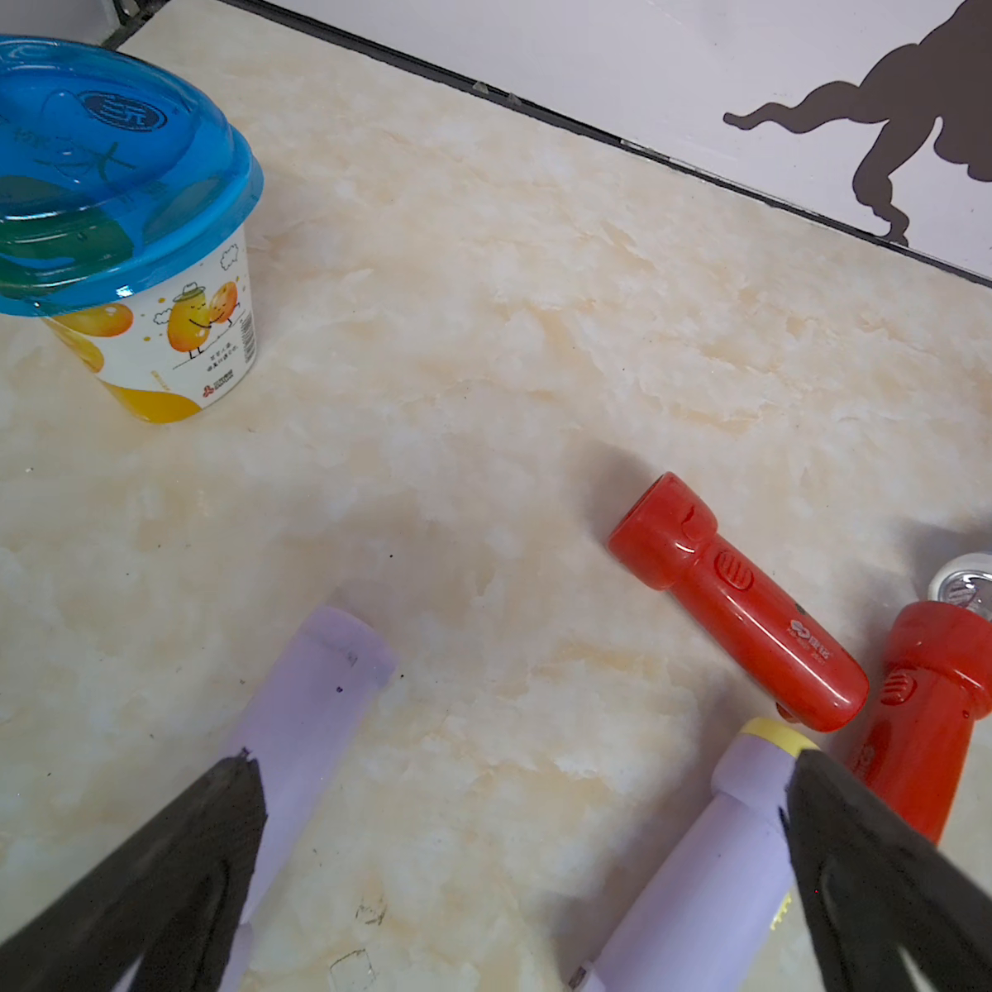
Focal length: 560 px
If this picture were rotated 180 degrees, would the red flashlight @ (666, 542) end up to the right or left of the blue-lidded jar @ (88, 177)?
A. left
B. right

A

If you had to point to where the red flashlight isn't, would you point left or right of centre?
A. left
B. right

A

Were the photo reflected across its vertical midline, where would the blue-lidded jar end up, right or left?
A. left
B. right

B

